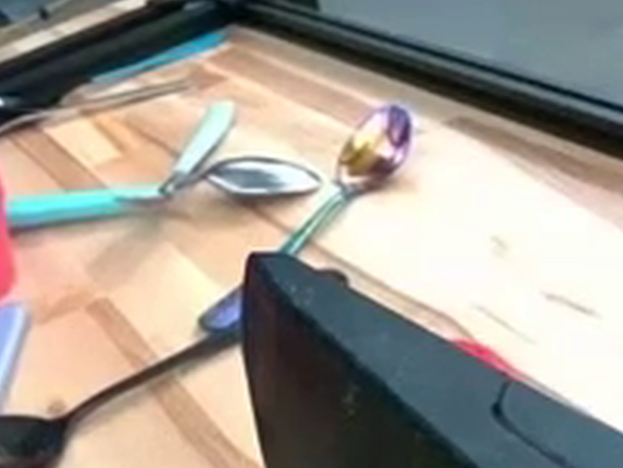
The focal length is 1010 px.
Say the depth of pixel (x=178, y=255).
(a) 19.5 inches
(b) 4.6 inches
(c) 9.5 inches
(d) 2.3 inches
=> (a)
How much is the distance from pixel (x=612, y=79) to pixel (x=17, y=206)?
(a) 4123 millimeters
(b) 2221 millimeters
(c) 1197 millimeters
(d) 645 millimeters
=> (b)
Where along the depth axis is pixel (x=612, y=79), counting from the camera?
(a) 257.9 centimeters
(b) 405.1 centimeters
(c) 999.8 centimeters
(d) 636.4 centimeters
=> (a)
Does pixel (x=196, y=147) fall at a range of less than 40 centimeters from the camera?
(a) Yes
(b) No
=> (b)
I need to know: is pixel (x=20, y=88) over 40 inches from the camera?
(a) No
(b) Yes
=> (a)
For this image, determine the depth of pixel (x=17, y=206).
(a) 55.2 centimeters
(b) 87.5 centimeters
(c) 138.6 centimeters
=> (a)
